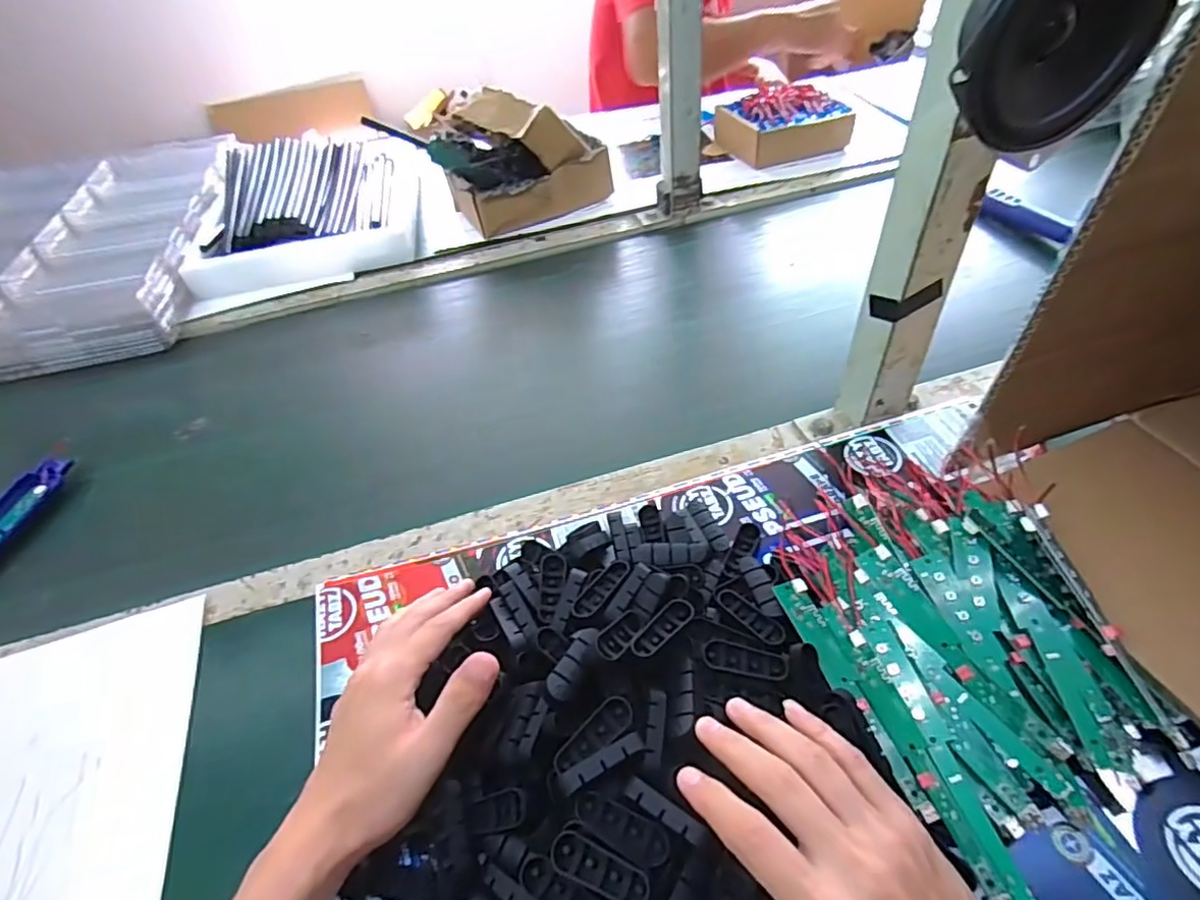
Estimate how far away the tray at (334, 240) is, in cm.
91.7
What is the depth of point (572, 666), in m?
0.334
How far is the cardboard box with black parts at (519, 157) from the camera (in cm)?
85.5
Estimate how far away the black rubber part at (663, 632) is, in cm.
36.5
